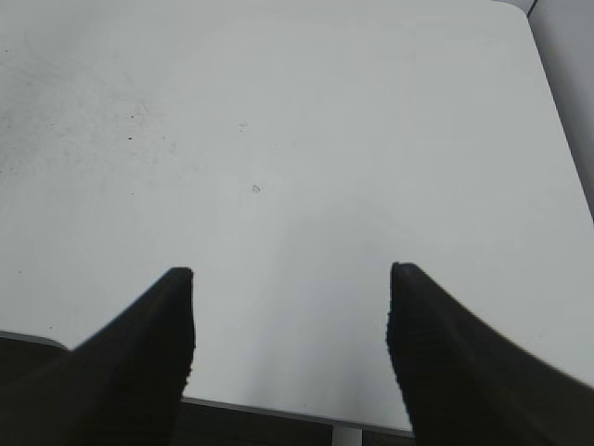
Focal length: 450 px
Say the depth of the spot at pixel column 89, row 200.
~391 millimetres.
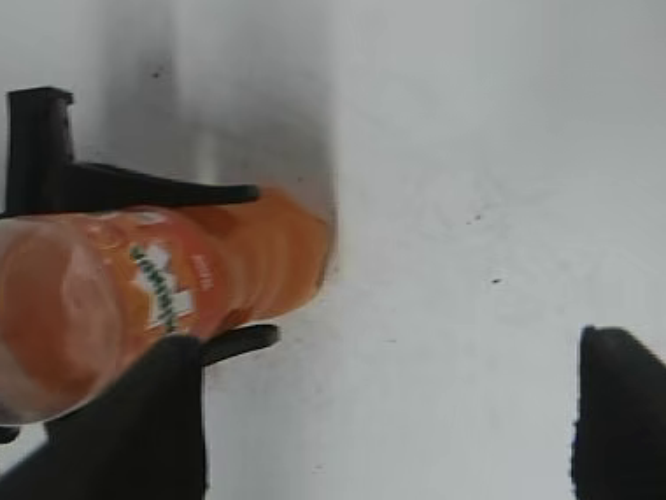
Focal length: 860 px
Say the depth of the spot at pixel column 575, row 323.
~369 millimetres.
